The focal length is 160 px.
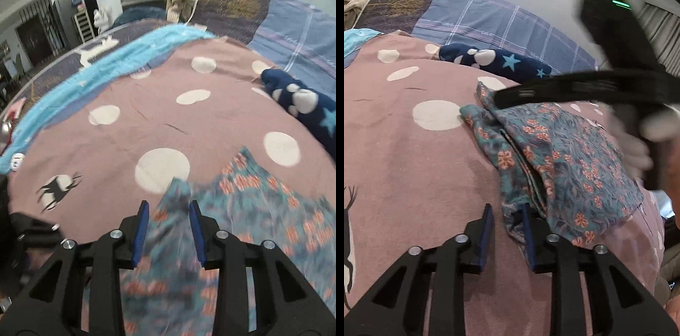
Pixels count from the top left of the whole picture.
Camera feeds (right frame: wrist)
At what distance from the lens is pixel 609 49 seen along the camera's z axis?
8.6 centimetres

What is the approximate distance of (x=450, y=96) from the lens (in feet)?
0.674

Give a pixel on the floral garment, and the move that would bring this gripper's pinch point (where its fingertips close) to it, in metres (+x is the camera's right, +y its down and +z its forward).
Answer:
(564, 165), offset (0.067, -0.037, 0.057)

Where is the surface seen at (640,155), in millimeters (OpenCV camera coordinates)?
(120, -11, 112)

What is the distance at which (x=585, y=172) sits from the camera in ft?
0.694

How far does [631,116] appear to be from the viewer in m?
0.103

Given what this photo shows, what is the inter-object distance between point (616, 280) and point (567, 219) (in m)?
0.087

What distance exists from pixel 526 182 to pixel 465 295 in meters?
0.100

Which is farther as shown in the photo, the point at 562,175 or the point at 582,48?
the point at 582,48

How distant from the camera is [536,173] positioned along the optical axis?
5.52 inches

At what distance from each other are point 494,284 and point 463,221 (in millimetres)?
51

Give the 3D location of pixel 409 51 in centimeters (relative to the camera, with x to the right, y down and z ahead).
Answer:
(-31.9, -36.9, 31.6)

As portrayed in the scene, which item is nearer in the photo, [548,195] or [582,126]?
[548,195]

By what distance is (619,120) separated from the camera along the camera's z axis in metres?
0.115

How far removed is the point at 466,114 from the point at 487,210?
12.1 cm

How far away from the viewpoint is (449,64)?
0.314 m

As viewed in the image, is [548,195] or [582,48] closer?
[548,195]

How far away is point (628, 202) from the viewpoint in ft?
0.768
